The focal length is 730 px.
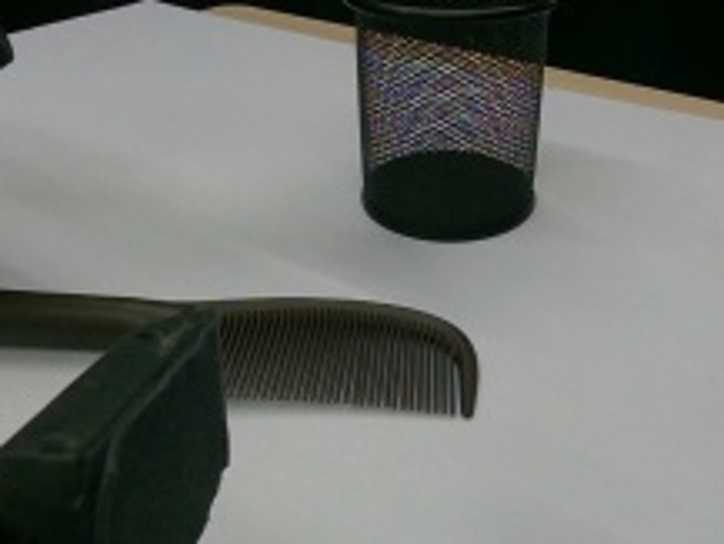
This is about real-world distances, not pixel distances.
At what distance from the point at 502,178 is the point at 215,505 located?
179 millimetres

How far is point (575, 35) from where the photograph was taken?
1999 millimetres

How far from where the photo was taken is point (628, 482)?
203 millimetres

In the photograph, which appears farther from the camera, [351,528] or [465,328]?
[465,328]

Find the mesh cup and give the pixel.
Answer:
[448, 101]

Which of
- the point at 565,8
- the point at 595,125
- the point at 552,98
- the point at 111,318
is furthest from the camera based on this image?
the point at 565,8

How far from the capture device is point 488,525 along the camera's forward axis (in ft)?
0.638

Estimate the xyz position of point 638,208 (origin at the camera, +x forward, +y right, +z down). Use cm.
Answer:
(33.7, 13.2, -3.0)

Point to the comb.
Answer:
(228,338)

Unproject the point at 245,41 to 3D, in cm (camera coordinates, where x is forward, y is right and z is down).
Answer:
(57.4, -8.7, -17.5)

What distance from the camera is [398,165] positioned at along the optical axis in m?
0.310

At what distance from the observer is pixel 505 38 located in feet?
0.890

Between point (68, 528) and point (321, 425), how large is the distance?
0.168 metres

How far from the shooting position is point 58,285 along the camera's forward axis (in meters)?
0.304

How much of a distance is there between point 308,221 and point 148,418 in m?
0.267

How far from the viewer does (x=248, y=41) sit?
574mm

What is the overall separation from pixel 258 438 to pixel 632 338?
0.137 m

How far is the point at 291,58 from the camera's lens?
1.764 ft

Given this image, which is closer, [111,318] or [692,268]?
[111,318]
